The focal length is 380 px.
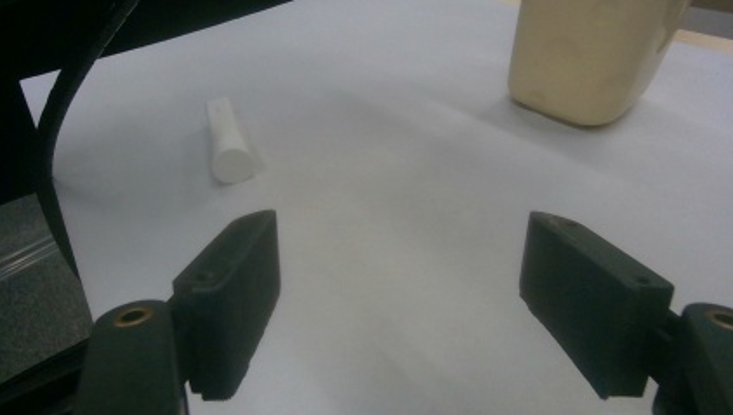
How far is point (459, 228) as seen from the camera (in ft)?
0.70

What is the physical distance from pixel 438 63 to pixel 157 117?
10.22 inches

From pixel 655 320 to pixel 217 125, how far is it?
0.27 metres

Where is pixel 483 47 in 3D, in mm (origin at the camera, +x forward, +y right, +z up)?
(379, 118, 161)

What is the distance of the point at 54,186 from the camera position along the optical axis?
26.5 centimetres

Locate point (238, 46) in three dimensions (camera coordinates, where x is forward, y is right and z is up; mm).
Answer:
(423, -144, 182)

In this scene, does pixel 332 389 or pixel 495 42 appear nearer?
pixel 332 389

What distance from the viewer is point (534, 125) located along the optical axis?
27.9 cm

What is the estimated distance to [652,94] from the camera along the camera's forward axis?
0.975 feet

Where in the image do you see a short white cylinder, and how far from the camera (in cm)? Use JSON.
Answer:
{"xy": [231, 141], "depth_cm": 24.9}

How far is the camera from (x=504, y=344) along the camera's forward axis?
16.5 centimetres

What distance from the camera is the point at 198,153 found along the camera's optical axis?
0.927 feet

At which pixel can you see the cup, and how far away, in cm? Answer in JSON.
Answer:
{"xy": [587, 56], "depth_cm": 23.4}

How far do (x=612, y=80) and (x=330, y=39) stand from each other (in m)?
0.29

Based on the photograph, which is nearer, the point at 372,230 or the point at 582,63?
the point at 372,230

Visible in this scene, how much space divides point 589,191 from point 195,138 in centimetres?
28.3

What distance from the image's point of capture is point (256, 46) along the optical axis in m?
0.42

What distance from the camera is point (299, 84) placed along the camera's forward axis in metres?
0.35

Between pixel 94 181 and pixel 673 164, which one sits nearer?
pixel 673 164
